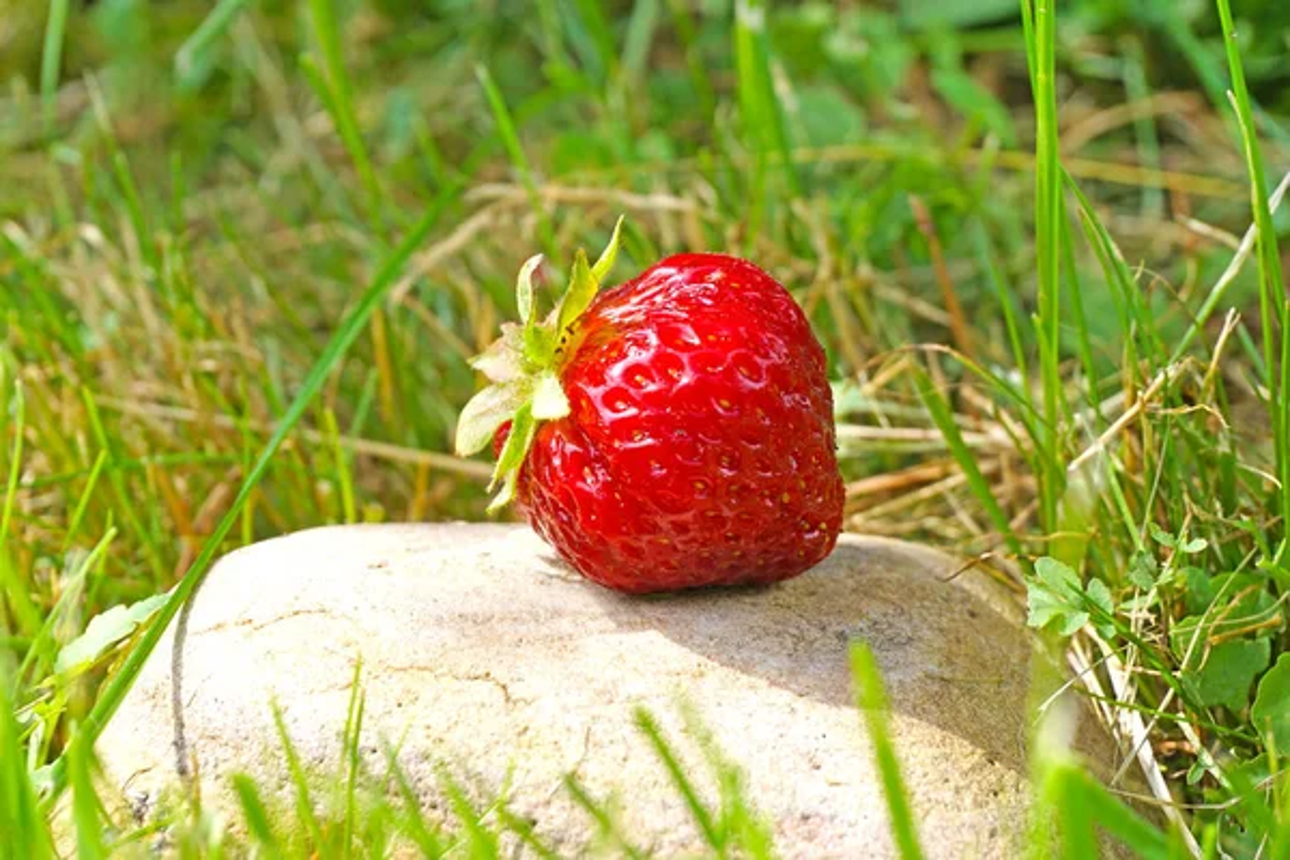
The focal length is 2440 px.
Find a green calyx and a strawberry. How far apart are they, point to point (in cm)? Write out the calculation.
Green calyx: at (527, 370), depth ~ 25.0 cm
Strawberry: at (665, 424), depth ~ 24.0 cm
Offset across the image ~ 1.5 cm
Depth offset = 25.0 - 24.0 = 1.0 cm
Straight-line distance = sqrt(offset across the image**2 + depth offset**2) = sqrt(1.5**2 + 1.0**2) = 1.8 cm
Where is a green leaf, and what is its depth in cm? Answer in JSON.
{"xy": [106, 633], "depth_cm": 24.9}
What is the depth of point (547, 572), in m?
0.260
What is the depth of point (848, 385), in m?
0.314
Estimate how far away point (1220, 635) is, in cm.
24.9
